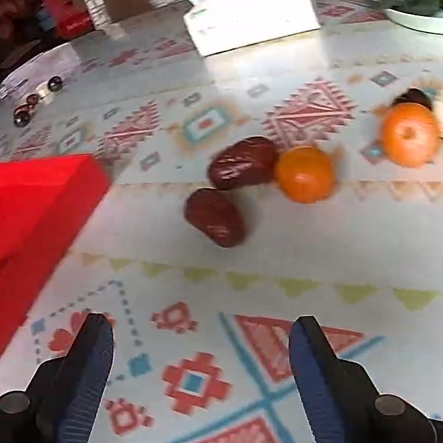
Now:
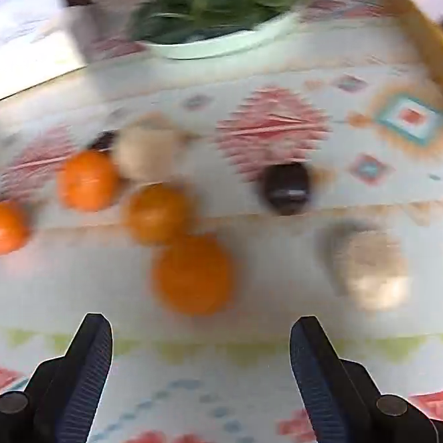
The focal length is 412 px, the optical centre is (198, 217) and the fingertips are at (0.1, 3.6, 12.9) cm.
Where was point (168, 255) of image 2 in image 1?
out of view
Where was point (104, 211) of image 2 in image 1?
[425, 167]
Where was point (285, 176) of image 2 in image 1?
out of view
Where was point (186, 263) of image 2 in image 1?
out of view
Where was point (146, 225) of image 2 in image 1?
out of view
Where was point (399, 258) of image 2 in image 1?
out of view
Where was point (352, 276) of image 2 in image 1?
out of view
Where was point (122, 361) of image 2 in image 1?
out of view
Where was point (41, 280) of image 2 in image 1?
[363, 233]
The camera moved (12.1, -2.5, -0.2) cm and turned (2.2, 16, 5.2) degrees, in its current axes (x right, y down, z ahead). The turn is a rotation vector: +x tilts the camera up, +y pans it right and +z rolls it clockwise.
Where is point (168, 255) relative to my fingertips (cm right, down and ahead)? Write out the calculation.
Same point in image 1: out of view, so can't triangulate
Depth ≈ 17.1 cm
Right of the camera = (x - centre x) × depth / focal length = (168 - 198) × 17.1 / 412 = -1.2 cm
Down from the camera = (y - centre y) × depth / focal length = (255 - 217) × 17.1 / 412 = 1.6 cm
From the fingertips = (right, down, depth) - fingertips = (-1.2, 1.6, 17.1) - (0.1, 3.6, 12.9) = (-1.3, -2.0, 4.2) cm
Is that point where the fingertips would close? no
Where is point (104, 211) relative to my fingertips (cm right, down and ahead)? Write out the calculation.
Same point in image 1: (425, 167)
Lens distortion: too large to triangulate
Depth ≈ 24.7 cm
Right of the camera = (x - centre x) × depth / focal length = (104 - 198) × 24.7 / 412 = -5.6 cm
Down from the camera = (y - centre y) × depth / focal length = (211 - 217) × 24.7 / 412 = -0.4 cm
From the fingertips = (right, down, depth) - fingertips = (-5.6, -0.4, 24.7) - (0.1, 3.6, 12.9) = (-5.7, -4.0, 11.8) cm
Is that point where the fingertips would close? no
